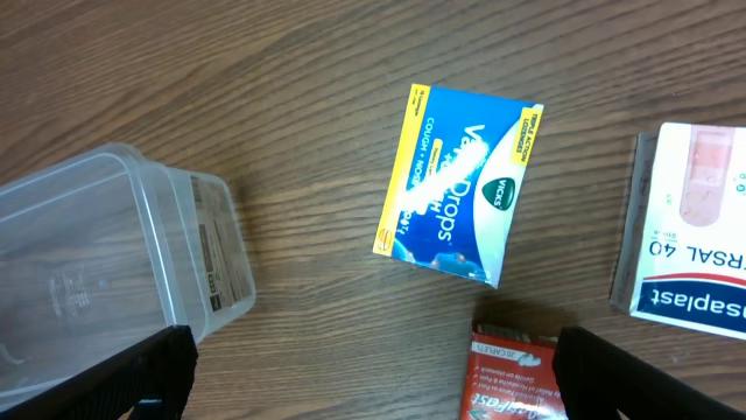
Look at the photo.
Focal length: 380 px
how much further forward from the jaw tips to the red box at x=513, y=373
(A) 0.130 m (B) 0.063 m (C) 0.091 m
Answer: C
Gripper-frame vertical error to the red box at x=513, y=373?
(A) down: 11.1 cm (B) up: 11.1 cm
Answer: A
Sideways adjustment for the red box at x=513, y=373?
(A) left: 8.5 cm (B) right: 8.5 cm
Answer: B
